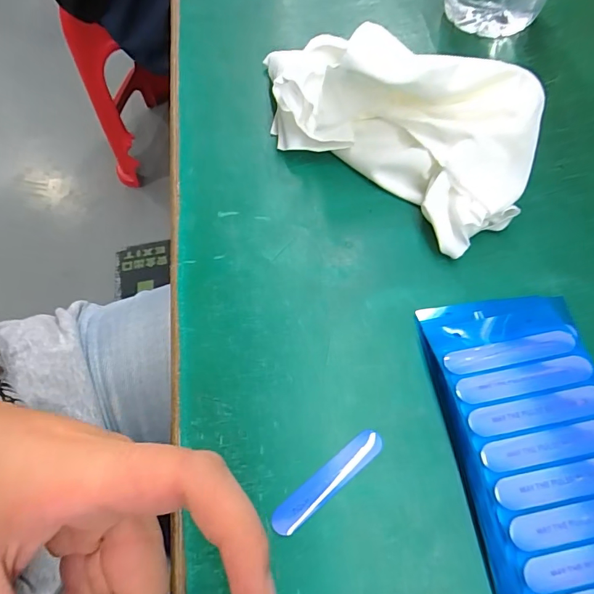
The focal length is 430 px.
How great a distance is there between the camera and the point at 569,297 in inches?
7.52

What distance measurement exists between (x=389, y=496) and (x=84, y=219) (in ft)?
4.388

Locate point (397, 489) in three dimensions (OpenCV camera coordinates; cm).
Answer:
(3.7, 7.2, 15.9)

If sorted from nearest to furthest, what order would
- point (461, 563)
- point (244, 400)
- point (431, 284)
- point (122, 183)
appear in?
point (461, 563), point (244, 400), point (431, 284), point (122, 183)

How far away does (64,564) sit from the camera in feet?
0.518

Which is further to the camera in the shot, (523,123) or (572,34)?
(572,34)

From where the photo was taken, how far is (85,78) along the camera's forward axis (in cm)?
101.6

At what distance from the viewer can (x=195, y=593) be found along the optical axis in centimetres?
14.8

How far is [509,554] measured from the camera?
138 millimetres

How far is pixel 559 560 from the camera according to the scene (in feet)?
0.441

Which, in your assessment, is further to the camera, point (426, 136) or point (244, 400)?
point (426, 136)

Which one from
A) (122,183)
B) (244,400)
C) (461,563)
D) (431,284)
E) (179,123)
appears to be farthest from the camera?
(122,183)

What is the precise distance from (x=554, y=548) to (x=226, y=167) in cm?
21.8

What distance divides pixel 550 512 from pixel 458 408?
41 mm

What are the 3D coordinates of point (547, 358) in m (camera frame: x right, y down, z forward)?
(0.096, 0.024, 0.163)

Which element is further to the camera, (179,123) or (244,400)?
(179,123)

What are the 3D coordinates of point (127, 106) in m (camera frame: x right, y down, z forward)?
(-0.545, -0.613, 1.373)

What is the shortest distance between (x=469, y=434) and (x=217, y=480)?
0.089m

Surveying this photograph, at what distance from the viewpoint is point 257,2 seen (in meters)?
0.304

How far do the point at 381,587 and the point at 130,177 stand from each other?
1280 mm

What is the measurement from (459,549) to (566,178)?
187mm

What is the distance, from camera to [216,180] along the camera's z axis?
0.232 meters

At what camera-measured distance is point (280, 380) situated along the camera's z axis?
18.0cm
